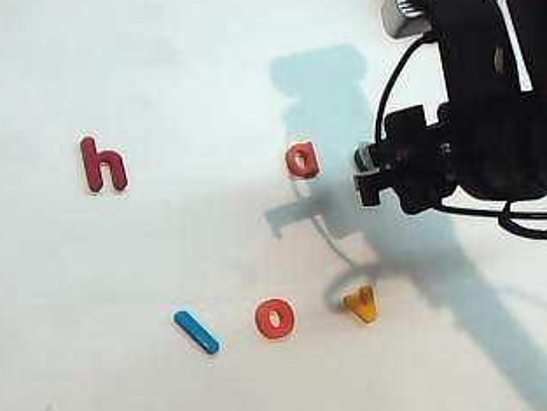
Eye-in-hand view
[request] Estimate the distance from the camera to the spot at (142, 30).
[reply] I'd estimate 53.0 centimetres.
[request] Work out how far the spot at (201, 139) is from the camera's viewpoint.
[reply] Roughly 52.0 centimetres from the viewpoint.
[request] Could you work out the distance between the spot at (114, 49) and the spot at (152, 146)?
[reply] The distance is about 6.4 centimetres.
